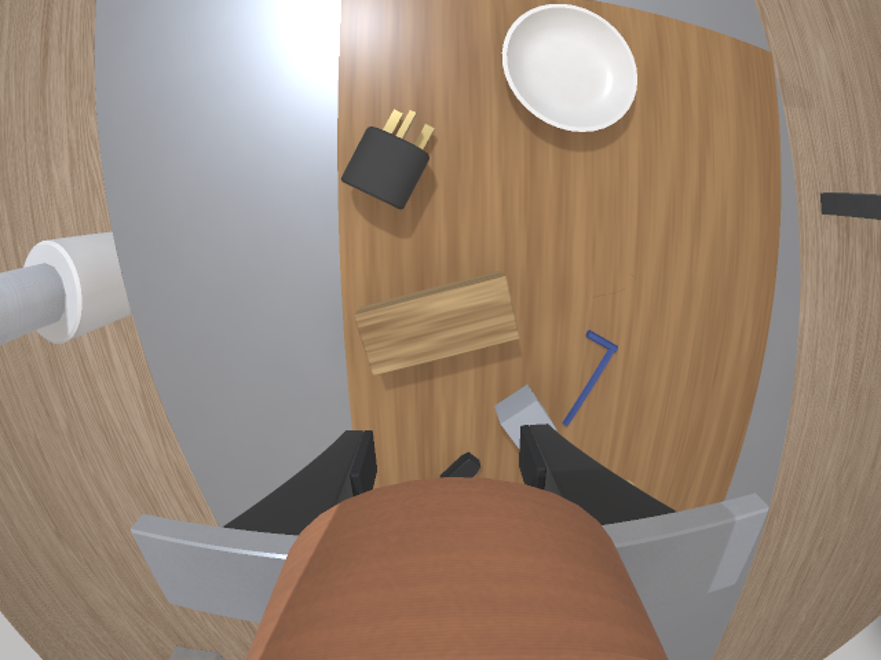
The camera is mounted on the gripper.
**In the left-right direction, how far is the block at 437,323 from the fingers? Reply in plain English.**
0.4 cm to the left.

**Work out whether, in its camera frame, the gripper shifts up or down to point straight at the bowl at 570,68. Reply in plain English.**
Go up.

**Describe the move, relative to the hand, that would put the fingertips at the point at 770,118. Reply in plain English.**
I'd say 27.2 cm to the right, 16.6 cm up and 18.5 cm forward.

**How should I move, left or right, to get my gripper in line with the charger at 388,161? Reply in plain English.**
That's left.

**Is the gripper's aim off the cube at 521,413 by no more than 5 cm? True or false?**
False

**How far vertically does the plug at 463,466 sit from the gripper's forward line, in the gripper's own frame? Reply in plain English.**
Looks like 11.5 cm down.

